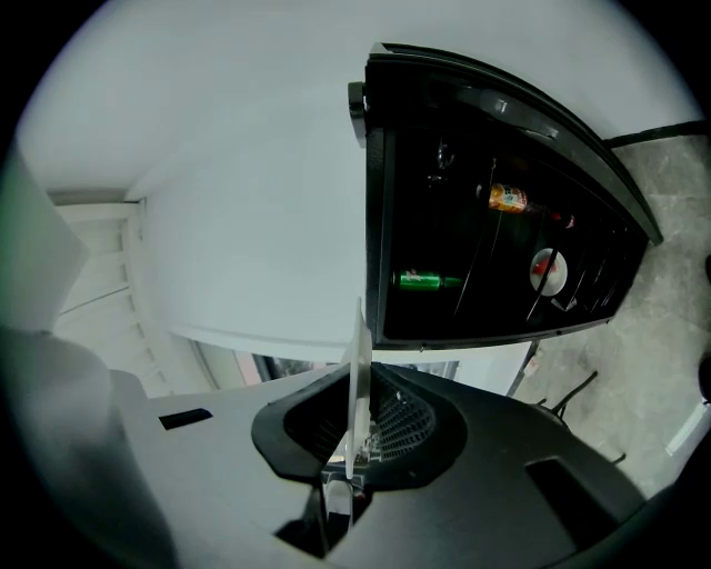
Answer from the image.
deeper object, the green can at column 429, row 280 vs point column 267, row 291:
point column 267, row 291
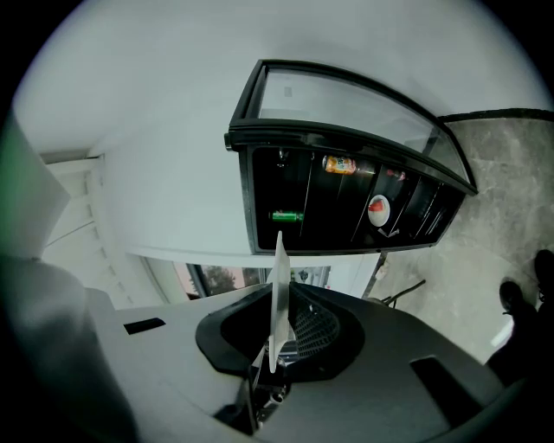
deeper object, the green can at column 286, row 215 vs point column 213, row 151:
point column 213, row 151
